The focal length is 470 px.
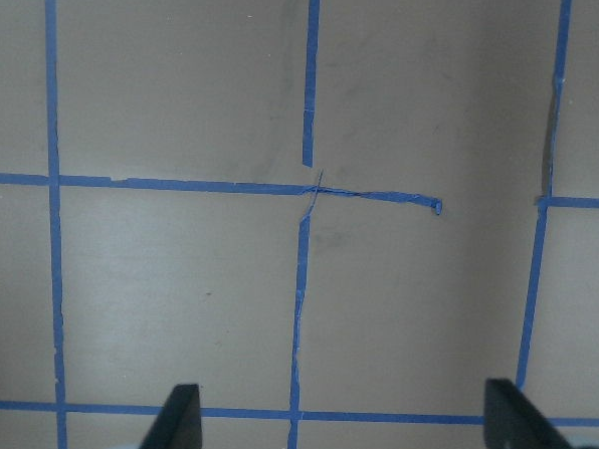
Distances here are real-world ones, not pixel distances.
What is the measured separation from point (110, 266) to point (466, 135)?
374 millimetres

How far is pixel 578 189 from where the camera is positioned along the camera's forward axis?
46.1 centimetres

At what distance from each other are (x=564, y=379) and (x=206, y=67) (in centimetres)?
48.6

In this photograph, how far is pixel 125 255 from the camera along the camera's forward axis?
465 millimetres

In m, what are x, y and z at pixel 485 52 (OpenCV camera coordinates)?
(0.176, -0.163, 0.439)

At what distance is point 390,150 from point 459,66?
0.332ft

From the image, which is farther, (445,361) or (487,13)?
(445,361)

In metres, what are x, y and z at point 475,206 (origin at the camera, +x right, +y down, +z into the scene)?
(0.175, -0.018, 0.462)

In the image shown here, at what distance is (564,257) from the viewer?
1.545 feet

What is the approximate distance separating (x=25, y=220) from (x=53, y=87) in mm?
132

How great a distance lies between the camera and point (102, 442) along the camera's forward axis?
49.5 cm

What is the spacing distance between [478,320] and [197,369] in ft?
0.969

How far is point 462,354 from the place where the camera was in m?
0.485

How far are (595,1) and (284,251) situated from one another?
14.89 inches

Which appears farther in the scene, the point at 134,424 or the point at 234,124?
the point at 134,424

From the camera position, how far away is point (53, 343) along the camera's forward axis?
0.478 m

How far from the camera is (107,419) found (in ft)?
1.611

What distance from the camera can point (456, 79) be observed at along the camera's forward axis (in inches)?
17.44

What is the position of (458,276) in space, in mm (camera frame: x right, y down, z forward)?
(162, 53, 473)

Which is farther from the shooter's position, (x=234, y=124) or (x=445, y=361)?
(x=445, y=361)

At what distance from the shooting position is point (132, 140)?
44.8 centimetres
